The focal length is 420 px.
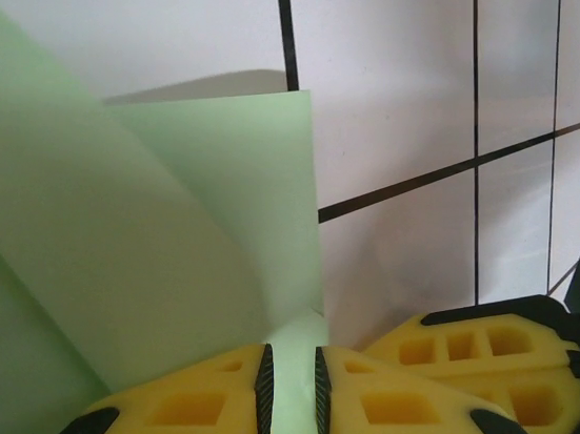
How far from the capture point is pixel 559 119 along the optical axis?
24.1 cm

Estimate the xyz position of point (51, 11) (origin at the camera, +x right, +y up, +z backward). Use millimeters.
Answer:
(-38, 33, -66)

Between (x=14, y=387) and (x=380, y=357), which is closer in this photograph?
(x=14, y=387)

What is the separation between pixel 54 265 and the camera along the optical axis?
0.070 m

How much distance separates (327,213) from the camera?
0.379ft

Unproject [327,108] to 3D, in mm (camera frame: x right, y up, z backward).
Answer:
(10, 29, -111)

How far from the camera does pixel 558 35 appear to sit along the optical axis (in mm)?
225

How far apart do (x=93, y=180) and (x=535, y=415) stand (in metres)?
0.111

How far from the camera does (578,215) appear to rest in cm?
28.9

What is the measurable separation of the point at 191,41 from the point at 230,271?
0.049m

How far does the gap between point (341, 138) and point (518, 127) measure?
130 millimetres

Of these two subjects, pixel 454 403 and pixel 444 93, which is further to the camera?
pixel 444 93

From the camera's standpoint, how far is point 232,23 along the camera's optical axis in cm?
8.8

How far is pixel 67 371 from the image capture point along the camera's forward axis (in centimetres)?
7.4

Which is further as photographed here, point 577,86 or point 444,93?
point 577,86

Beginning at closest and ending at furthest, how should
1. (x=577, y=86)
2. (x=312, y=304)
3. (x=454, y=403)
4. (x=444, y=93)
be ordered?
(x=454, y=403) < (x=312, y=304) < (x=444, y=93) < (x=577, y=86)

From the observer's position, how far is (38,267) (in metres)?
0.068

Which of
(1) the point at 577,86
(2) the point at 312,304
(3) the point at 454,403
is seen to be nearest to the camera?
(3) the point at 454,403

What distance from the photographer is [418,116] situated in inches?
5.52

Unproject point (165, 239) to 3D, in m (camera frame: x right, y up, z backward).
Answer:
(-0.025, -0.004, -0.083)

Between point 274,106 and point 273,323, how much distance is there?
0.053 metres

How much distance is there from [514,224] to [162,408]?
0.196 m
